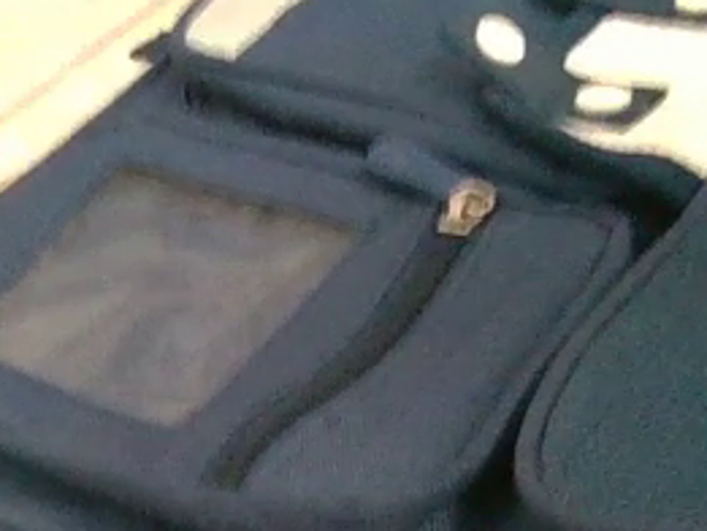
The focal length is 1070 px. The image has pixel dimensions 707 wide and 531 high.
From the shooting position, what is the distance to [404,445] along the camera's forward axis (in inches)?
7.63

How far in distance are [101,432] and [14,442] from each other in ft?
0.063

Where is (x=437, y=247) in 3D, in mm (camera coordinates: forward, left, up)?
(249, -18, 3)

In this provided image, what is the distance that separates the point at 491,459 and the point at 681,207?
8.2cm

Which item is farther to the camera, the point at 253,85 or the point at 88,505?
the point at 253,85

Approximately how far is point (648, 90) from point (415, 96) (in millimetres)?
59

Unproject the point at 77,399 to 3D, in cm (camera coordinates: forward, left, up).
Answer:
(22.8, 6.1, -2.9)

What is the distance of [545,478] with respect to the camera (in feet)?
0.557

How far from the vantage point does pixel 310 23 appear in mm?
337

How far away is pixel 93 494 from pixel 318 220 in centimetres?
9.6

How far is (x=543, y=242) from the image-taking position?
0.240 m

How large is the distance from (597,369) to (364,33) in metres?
0.167

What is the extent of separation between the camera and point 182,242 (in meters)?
0.275

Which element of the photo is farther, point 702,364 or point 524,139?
point 524,139

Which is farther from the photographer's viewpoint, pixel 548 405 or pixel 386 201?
pixel 386 201

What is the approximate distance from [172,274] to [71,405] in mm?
49

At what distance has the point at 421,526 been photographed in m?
0.181

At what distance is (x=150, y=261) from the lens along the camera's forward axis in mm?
270

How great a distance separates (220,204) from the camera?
0.937ft

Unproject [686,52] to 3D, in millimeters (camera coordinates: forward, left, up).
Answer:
(300, -87, 55)

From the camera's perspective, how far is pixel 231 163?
296 mm
